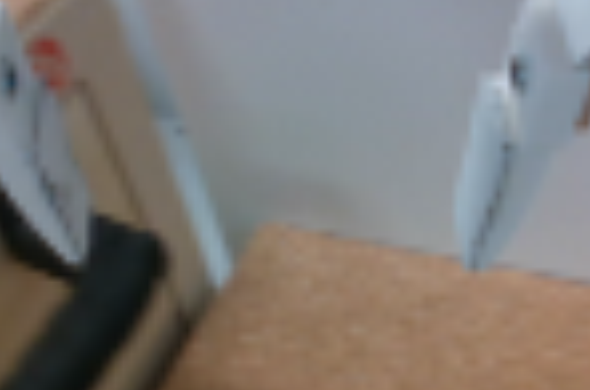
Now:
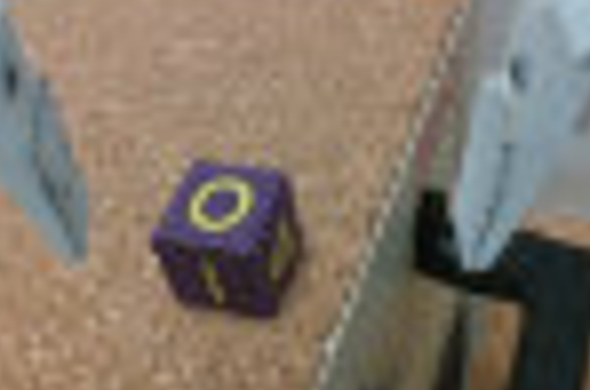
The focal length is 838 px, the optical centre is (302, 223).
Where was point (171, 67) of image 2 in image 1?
out of view
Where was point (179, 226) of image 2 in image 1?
out of view
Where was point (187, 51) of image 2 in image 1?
out of view
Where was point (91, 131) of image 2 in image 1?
out of view
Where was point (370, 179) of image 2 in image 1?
out of view
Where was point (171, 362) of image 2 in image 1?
out of view
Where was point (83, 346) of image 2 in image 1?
out of view
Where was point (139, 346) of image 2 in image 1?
out of view
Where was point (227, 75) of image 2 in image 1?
out of view
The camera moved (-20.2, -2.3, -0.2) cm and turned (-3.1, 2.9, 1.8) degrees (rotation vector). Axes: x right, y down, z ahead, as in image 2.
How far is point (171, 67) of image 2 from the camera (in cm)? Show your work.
In image 1: out of view, so can't triangulate
Depth ≈ 37.3 cm
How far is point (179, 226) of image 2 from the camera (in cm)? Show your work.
In image 1: out of view, so can't triangulate
Depth ≈ 25.6 cm
